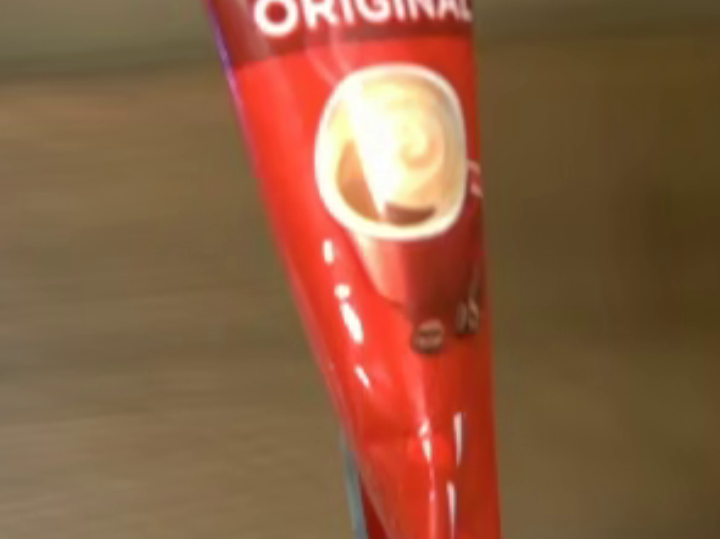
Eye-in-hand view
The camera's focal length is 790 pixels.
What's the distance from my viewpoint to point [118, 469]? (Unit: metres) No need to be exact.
roughly 0.24 m
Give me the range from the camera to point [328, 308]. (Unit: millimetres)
roughly 79 mm
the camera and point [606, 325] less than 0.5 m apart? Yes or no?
yes
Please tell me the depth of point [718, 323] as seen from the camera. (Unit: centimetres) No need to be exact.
roughly 28 cm
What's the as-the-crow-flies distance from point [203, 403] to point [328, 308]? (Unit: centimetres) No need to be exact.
roughly 18 cm
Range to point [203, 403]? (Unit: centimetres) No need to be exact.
roughly 25 cm
